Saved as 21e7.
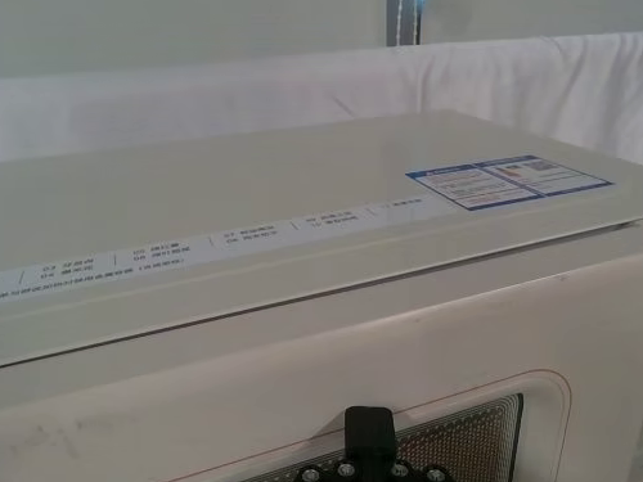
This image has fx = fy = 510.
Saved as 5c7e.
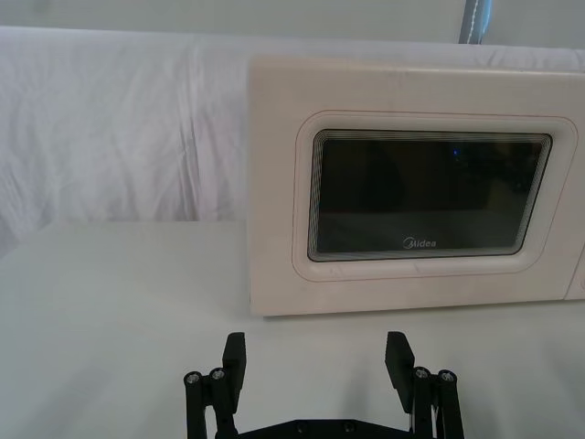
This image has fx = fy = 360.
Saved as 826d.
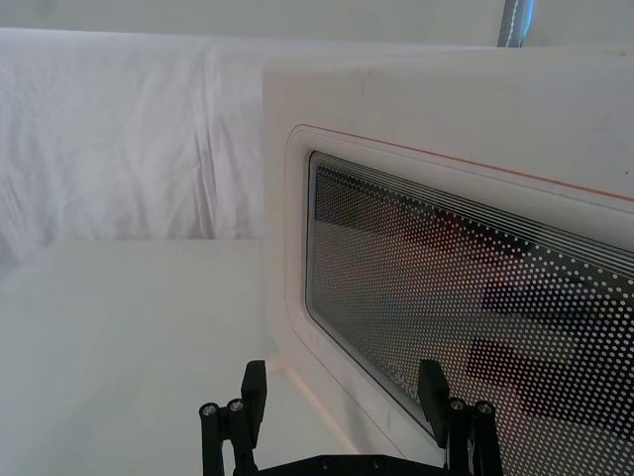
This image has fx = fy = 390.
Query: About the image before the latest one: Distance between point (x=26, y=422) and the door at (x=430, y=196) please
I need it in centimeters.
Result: 38.1 centimetres.
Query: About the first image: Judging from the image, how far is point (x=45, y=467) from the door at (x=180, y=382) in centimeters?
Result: 4.7 centimetres.
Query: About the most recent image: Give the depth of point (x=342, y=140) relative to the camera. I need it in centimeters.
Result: 21.7 centimetres.
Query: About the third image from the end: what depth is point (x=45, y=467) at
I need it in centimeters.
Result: 15.5 centimetres.
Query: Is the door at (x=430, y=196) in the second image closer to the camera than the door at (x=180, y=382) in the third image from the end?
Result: No.
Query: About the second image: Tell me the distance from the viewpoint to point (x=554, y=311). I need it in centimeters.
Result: 40.8 centimetres.
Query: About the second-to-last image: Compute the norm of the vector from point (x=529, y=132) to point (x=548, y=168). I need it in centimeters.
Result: 4.7 centimetres.
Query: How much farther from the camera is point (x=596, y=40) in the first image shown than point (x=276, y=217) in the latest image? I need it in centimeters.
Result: 28.0 centimetres.
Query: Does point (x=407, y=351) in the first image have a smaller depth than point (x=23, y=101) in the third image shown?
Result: Yes.
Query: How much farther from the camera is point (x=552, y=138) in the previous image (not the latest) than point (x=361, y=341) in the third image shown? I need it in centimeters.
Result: 8.4 centimetres.
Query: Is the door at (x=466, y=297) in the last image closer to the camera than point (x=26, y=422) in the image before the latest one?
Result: Yes.
